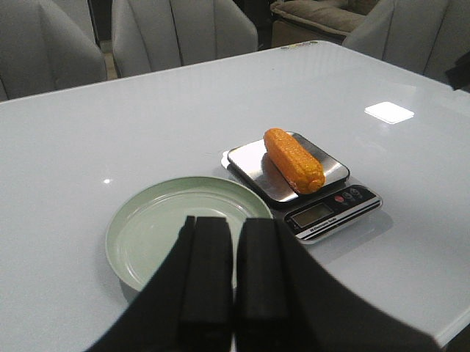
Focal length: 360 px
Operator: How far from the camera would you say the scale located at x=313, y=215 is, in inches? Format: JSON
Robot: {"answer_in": 17.8}
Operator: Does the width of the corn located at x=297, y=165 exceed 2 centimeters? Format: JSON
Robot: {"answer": true}
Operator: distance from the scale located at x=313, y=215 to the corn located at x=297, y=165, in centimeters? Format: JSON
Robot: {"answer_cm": 6.7}
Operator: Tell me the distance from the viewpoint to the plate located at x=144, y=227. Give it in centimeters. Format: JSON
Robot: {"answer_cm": 44.9}
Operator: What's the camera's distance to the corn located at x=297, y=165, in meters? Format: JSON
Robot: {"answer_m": 0.455}
